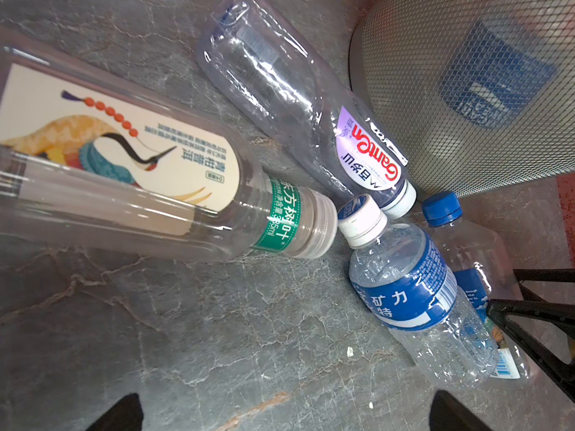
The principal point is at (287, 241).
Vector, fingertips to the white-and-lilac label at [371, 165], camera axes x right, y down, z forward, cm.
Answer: (5.8, -9.9, 10.3)
